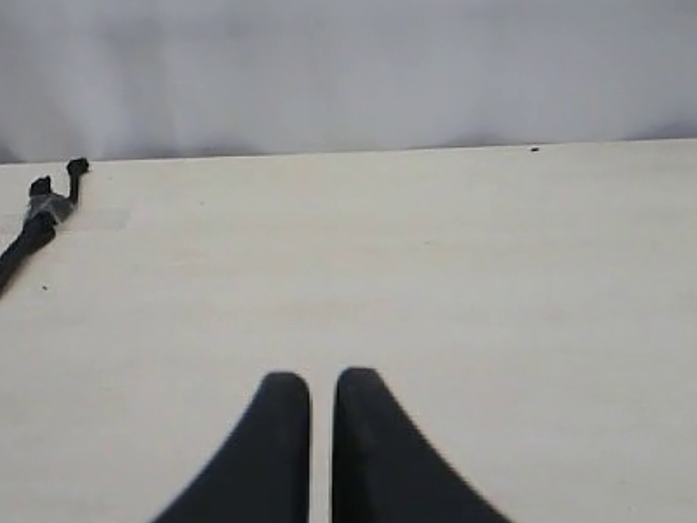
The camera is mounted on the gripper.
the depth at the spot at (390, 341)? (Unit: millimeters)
501 millimeters

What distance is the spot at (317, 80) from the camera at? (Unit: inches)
28.3 inches

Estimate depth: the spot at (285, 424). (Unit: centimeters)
9.7 centimeters

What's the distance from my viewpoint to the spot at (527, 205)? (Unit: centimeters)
64.7 centimeters

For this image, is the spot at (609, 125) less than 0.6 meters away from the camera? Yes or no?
no

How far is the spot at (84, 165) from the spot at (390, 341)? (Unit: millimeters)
365 millimeters

